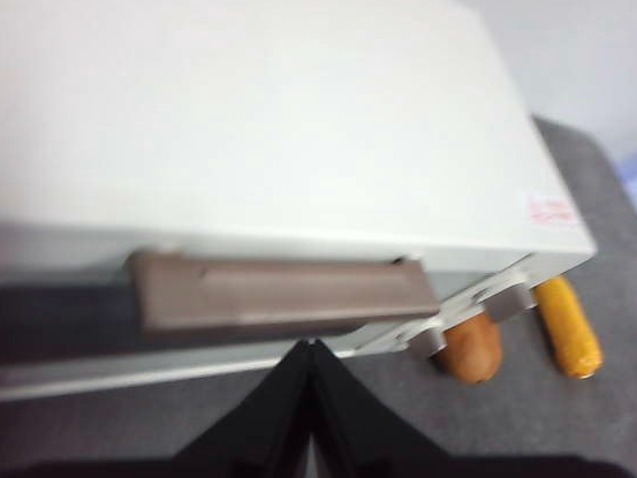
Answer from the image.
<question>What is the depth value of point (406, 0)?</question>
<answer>Roughly 35 centimeters.</answer>
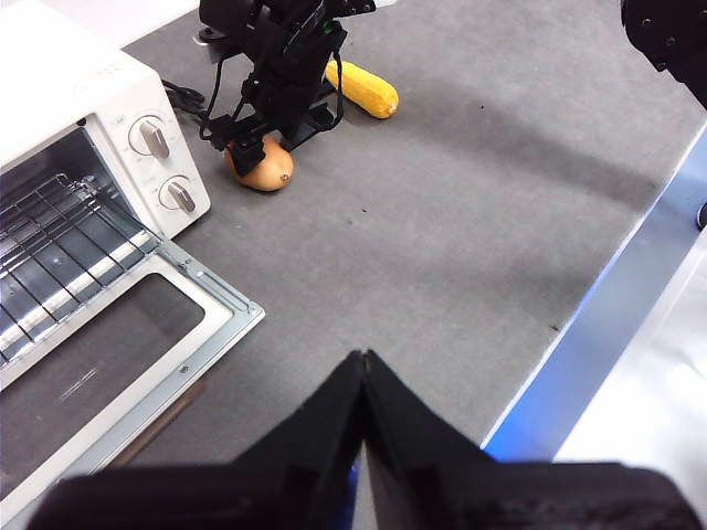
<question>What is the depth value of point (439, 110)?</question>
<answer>Roughly 70 centimeters.</answer>
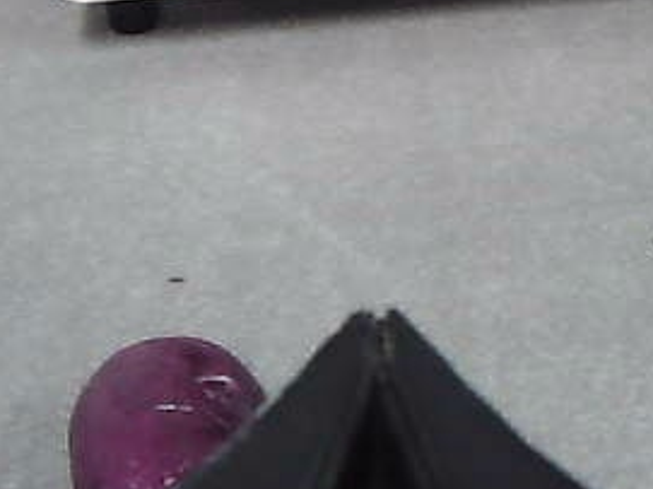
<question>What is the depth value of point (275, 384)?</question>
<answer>Roughly 28 centimeters.</answer>
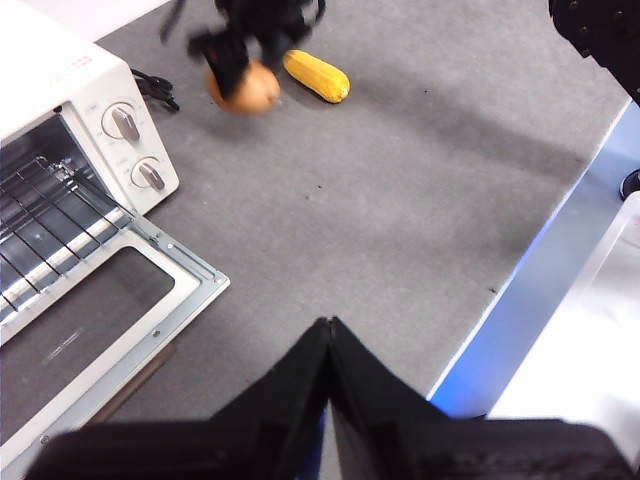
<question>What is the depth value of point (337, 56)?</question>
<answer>Roughly 75 centimeters.</answer>
